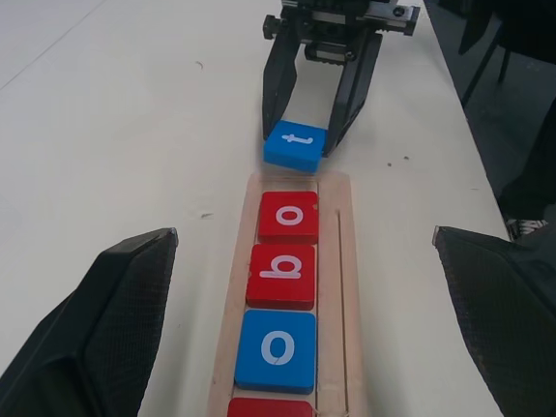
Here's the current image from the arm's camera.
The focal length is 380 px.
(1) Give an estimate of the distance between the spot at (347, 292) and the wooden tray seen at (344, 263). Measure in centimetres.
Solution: About 1.6 centimeters
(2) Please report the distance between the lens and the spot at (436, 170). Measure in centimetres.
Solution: About 23.3 centimeters
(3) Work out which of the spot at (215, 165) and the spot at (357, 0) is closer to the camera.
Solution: The spot at (357, 0)
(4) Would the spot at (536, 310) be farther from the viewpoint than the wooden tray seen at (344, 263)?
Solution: No
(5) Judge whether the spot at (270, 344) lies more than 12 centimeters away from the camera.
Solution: Yes
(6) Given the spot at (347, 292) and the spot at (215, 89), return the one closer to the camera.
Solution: The spot at (347, 292)
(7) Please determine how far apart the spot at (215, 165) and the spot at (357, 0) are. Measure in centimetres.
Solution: About 12.6 centimeters
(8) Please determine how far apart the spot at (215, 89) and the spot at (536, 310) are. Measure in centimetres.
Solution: About 28.8 centimeters
